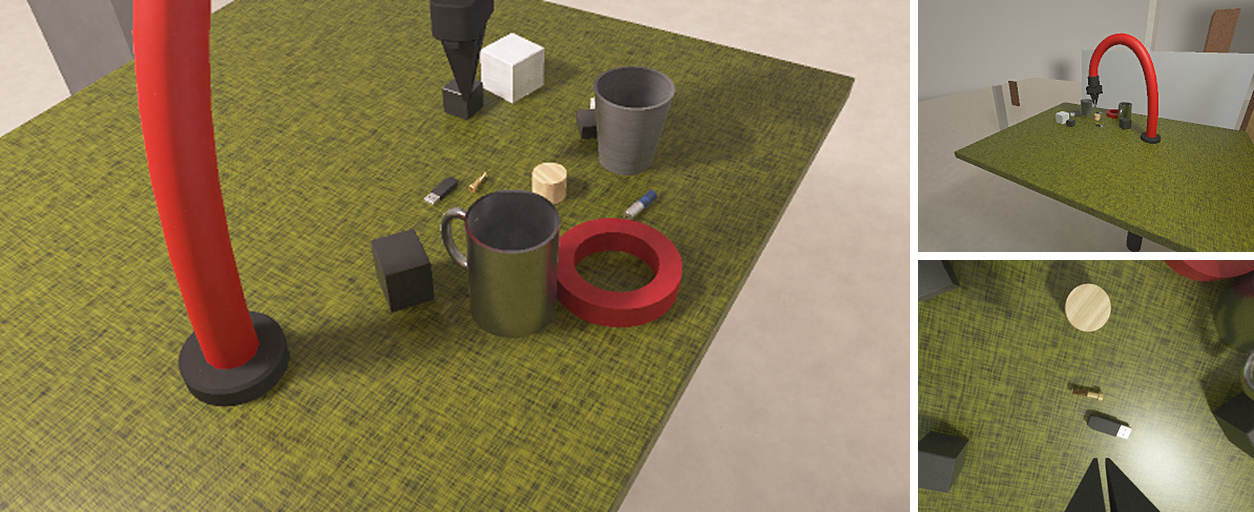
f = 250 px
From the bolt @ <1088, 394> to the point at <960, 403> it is twelve centimetres.
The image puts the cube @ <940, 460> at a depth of twenty centimetres.
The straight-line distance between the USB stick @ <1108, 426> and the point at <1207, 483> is fourteen centimetres.
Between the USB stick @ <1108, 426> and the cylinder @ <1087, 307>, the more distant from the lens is the USB stick.
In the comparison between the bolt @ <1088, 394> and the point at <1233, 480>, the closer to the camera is the bolt @ <1088, 394>.
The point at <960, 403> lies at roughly twenty-two centimetres from the camera.
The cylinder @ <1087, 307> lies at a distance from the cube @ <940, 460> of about seventeen centimetres.
